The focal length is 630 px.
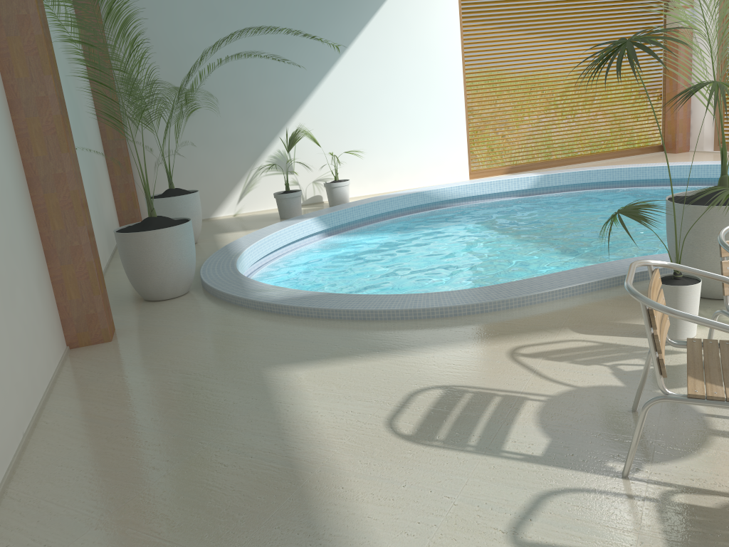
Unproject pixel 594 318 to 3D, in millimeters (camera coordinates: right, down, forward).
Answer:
(1467, 289, 4033)

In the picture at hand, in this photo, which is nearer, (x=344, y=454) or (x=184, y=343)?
(x=344, y=454)

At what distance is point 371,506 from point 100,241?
5673 millimetres

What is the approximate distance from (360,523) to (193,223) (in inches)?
238

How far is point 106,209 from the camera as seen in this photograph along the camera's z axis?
8021 mm

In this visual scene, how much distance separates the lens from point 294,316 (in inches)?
186

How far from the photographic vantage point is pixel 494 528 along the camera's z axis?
2.20 metres

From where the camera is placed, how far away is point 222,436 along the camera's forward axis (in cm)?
305

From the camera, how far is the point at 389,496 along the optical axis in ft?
8.01

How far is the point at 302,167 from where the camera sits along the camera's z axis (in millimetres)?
10023

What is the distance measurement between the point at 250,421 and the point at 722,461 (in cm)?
209

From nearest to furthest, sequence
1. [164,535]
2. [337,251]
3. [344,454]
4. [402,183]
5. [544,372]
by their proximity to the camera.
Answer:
[164,535]
[344,454]
[544,372]
[337,251]
[402,183]

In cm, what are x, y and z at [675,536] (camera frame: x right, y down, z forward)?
(102, 86, 207)

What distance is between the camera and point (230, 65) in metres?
9.39

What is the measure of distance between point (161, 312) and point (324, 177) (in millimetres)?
5413

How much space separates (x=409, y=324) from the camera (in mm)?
4287

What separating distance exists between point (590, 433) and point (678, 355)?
0.99 meters

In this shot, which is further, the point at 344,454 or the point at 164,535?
the point at 344,454

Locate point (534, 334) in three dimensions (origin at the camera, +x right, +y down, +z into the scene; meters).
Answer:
(1.04, 0.37, 3.88)

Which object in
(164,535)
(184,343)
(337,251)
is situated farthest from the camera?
(337,251)

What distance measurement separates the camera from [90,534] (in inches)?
94.9

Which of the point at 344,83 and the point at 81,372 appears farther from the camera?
the point at 344,83

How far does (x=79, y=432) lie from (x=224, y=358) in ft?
3.32
